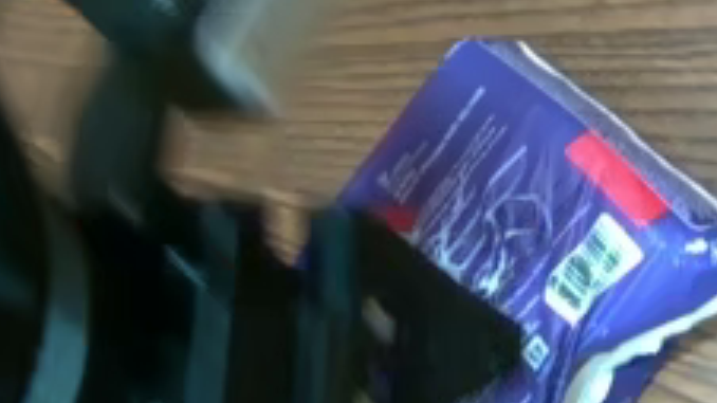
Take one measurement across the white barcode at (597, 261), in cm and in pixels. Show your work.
True span ≈ 3.1 cm
Edge pixels: (552, 307), (626, 233)
Span in pixels = sqrt((626 - 552)^2 + (307 - 233)^2) = 105 px
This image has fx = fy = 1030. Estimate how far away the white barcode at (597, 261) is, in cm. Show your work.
Depth = focal length * true span / span in pixels = 1030 * 3.1 / 105 = 30.4 cm
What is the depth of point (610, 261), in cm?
30.6
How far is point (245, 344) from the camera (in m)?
0.22
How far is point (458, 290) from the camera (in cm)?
25.9
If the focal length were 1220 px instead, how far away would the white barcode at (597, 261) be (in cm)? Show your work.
Depth = focal length * true span / span in pixels = 1220 * 3.1 / 105 = 36.0 cm
